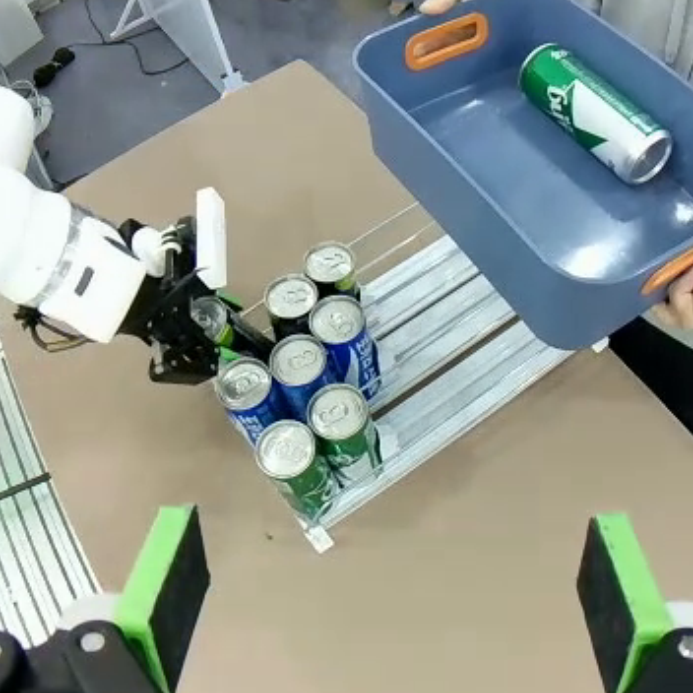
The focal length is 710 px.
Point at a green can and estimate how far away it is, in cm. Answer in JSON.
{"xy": [288, 459], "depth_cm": 57.8}
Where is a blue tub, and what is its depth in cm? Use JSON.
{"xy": [575, 245], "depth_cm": 53.0}
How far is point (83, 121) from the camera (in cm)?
241.0
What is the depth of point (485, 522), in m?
0.67
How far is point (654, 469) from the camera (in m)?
0.67
